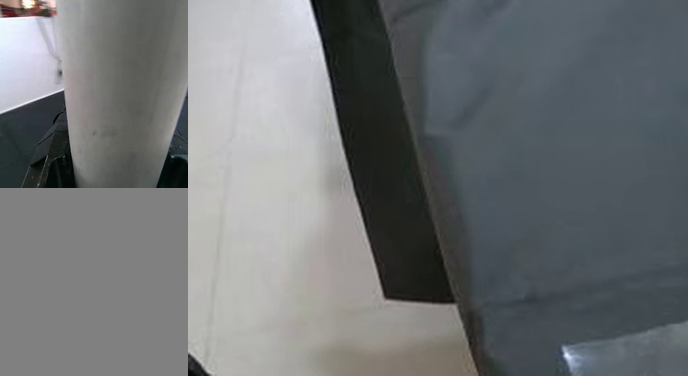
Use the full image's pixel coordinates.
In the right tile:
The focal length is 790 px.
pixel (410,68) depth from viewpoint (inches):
12.6
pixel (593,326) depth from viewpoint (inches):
7.6
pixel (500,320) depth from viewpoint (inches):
7.8
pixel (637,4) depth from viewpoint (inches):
13.1
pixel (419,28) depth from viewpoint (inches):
13.7
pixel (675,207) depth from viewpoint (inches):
8.9
